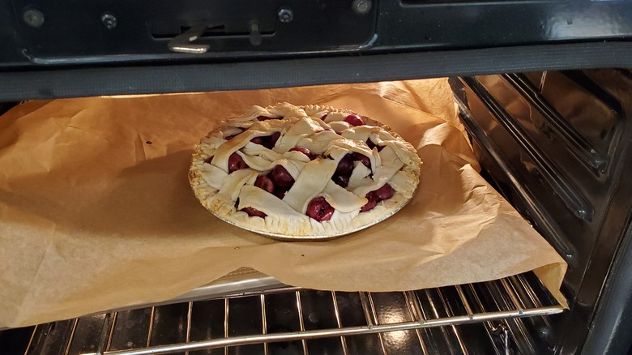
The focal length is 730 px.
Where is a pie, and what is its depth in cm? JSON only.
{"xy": [304, 171], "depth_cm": 77.6}
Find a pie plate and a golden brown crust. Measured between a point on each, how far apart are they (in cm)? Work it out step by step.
Pie plate: at (310, 237), depth ≈ 72.7 cm
Golden brown crust: at (297, 221), depth ≈ 73.5 cm
Gap across the image ≈ 2.0 cm
Depth gap = 73.5 − 72.7 = 0.8 cm
Total distance = √(gap across the image² + depth gap²) = √(2.0² + 0.8²) = 2.2 cm
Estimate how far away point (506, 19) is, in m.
0.535
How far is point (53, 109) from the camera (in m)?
0.865
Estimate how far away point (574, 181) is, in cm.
70.3
